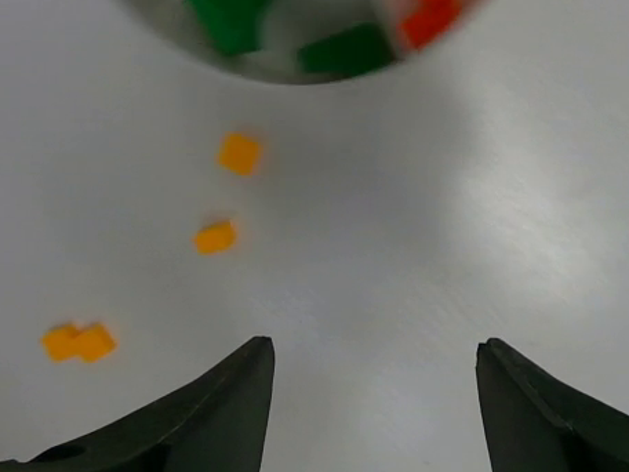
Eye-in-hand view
Q1. How far forward must the end effector still travel before its fingertips draw even with the small block at pixel (x=240, y=149)? Answer in m.
A1. 0.130 metres.

Q2. fingertips—the orange brick at pixel (x=60, y=342) distance? Answer in m.
A2. 0.227 metres.

Q3. Gripper needs to go left or right to reach the small block at pixel (x=240, y=149)?
A3. Left.

